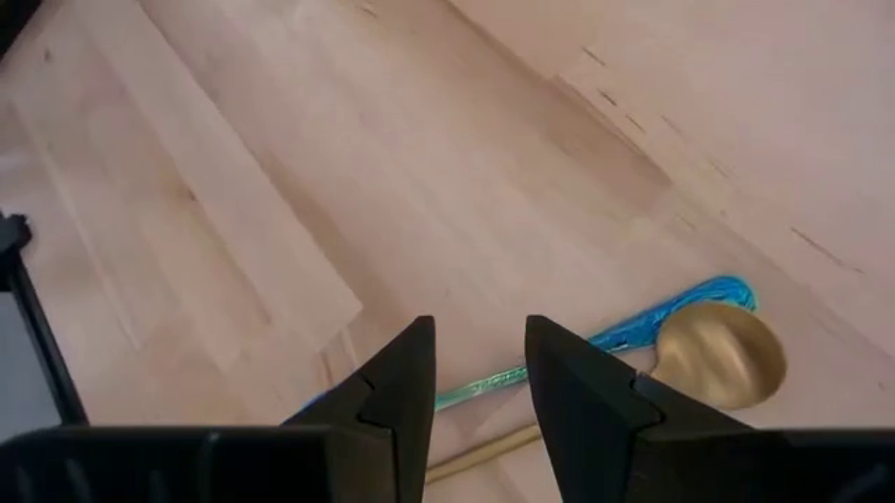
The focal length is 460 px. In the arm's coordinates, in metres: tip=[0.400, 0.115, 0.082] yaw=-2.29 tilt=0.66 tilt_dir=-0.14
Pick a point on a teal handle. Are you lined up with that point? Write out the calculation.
Teal handle: at (632, 334)
Spot straight below the gripper: (554, 333)
Offset right in the picture: about 0.031 m
Offset up in the picture: about -0.001 m
Picture right, in the arm's axes = (cos(yaw), sin(yaw)) = (cos(-2.29), sin(-2.29)) = (-0.659, -0.752)
Picture up, in the arm's axes = (-sin(yaw), cos(yaw)) = (0.752, -0.659)
Move = offset right * picture right + offset up * picture up = 0.031 * (-0.659, -0.752) + (-0.001) * (0.752, -0.659) = (-0.021, -0.023) m
Goal = tip + move = (0.400, 0.115) + (-0.021, -0.023) = (0.379, 0.092) m
Length of the move = sqrt((-0.021)^2 + (-0.023)^2) = 0.031 m
Lined up (within 0.02 m)? 0.031 >= 0.02, so no
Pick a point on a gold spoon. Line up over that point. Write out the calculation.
Gold spoon: at (719, 350)
Spot straight below the gripper: (554, 333)
Offset right in the picture: about 0.061 m
Offset up in the picture: about -0.006 m
Picture right, in the arm's axes = (cos(yaw), sin(yaw)) = (cos(-2.29), sin(-2.29)) = (-0.659, -0.752)
Picture up, in the arm's axes = (-sin(yaw), cos(yaw)) = (0.752, -0.659)
Move = offset right * picture right + offset up * picture up = 0.061 * (-0.659, -0.752) + (-0.006) * (0.752, -0.659) = (-0.045, -0.042) m
Goal = tip + move = (0.400, 0.115) + (-0.045, -0.042) = (0.355, 0.073) m
Length of the move = sqrt((-0.045)^2 + (-0.042)^2) = 0.062 m
Lined up already (within 0.02 m)? 0.062 >= 0.02, so no
